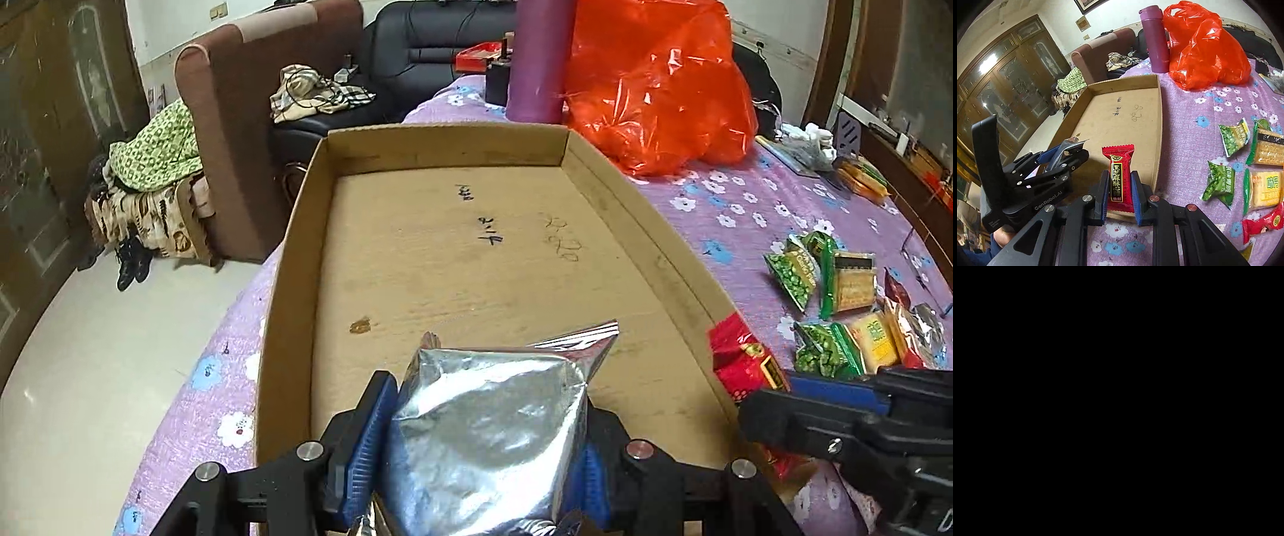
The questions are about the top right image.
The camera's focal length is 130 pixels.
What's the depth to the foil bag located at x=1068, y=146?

I'd estimate 16cm.

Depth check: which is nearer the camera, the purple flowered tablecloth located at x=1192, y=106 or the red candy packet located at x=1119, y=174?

That would be the red candy packet.

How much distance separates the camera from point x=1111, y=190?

It's 11cm away.

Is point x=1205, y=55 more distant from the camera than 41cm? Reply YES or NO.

NO.

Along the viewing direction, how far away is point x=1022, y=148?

The depth is 233cm.

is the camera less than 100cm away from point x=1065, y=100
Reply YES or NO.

NO.

